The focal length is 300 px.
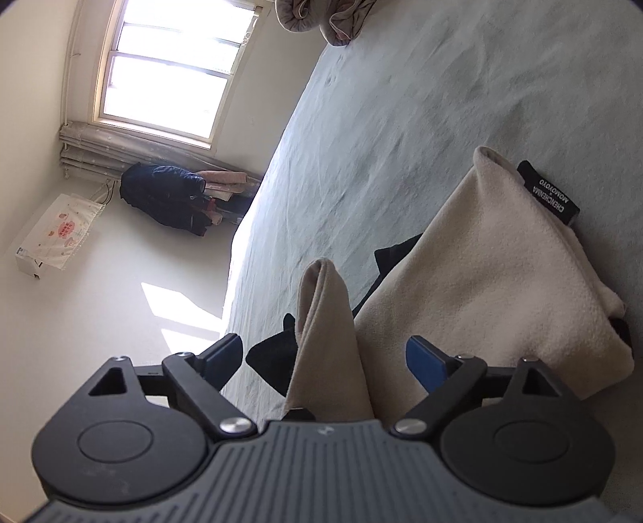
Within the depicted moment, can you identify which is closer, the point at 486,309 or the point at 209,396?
the point at 209,396

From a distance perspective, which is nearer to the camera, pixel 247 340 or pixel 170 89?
pixel 247 340

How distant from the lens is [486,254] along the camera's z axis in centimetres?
15.2

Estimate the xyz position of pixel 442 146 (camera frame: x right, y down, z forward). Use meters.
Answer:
(0.107, -0.108, 0.238)

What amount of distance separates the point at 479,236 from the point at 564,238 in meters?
0.058

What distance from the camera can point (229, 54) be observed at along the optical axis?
1937mm

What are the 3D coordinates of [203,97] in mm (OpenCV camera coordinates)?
(-1052, -1483, 2170)

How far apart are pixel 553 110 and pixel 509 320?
0.138 meters

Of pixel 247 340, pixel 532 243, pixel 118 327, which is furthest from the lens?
pixel 118 327

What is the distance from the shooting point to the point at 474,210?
16.6 cm

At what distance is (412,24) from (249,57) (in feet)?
7.003

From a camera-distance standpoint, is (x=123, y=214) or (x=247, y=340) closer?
(x=247, y=340)

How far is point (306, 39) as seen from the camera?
178.6 cm

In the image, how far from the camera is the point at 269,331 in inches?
24.42

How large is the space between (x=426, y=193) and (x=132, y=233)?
8.824 feet

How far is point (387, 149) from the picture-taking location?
33.5 cm

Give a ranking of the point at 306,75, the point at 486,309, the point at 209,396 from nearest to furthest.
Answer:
the point at 209,396, the point at 486,309, the point at 306,75

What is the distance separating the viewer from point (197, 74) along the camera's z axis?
2.007 meters

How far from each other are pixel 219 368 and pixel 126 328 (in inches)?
86.49

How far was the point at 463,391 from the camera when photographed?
0.069 metres

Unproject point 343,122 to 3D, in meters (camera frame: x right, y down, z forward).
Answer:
(0.038, -0.276, 0.526)

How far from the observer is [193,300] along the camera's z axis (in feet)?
7.250

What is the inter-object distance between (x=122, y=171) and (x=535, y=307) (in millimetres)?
3143
